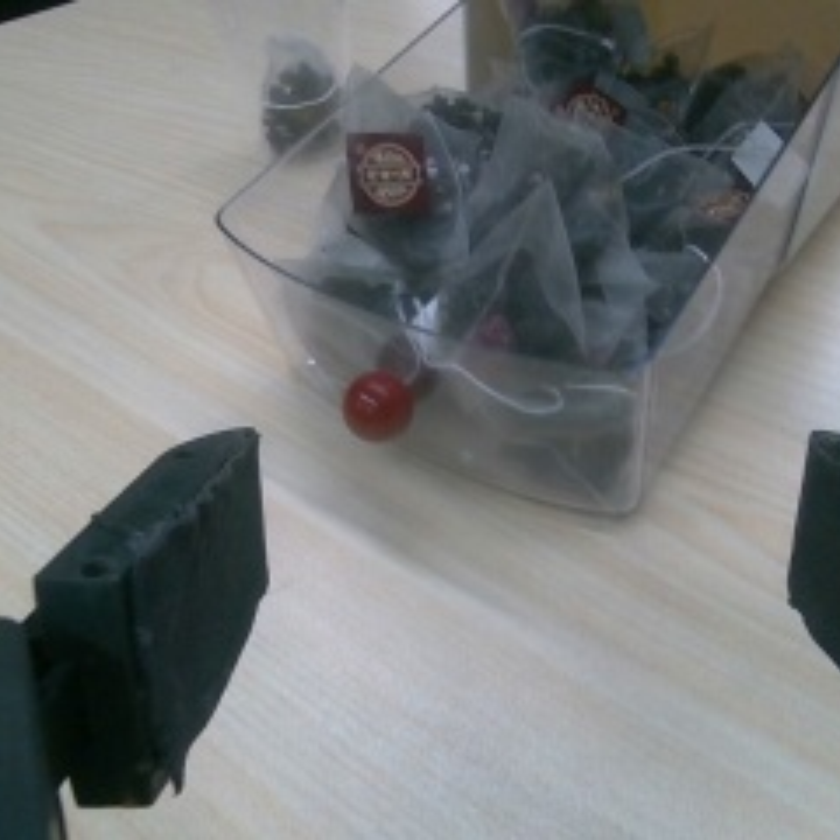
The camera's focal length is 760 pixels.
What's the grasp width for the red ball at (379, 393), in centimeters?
around 1.6 cm
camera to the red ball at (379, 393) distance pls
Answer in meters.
around 0.181 m
